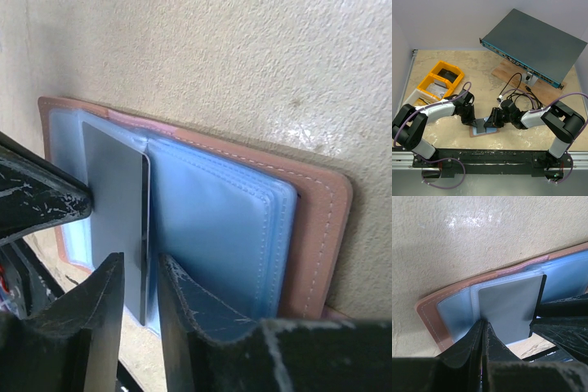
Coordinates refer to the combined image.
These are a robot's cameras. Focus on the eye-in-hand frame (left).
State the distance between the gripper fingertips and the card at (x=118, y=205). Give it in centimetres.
2.8 cm
